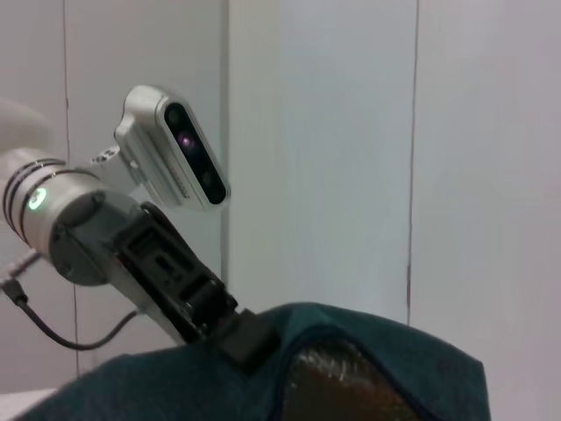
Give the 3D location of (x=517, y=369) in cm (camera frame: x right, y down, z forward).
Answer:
(17.3, 11.8, 40.0)

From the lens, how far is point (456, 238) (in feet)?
1.456

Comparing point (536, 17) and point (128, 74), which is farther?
point (128, 74)

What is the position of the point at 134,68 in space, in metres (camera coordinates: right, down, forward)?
(-0.299, -0.283, 1.054)

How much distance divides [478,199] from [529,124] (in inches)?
2.79

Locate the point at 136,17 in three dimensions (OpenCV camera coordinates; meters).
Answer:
(-0.292, -0.378, 1.042)

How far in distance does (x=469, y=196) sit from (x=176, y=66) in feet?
2.627

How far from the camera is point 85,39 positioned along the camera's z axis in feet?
3.353

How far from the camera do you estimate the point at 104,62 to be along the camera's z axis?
3.406 feet

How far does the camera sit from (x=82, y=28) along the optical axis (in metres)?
1.017

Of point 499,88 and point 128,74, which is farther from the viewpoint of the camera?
point 128,74

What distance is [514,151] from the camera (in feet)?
1.274

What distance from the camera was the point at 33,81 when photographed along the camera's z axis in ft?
3.266

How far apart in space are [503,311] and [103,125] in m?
0.874

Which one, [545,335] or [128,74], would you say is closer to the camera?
[545,335]

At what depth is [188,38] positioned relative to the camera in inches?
42.49

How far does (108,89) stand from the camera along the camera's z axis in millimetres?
1048

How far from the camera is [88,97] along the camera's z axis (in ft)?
3.416

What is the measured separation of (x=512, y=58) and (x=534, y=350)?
0.692 feet

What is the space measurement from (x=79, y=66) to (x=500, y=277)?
2.946ft

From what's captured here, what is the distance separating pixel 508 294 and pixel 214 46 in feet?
2.805
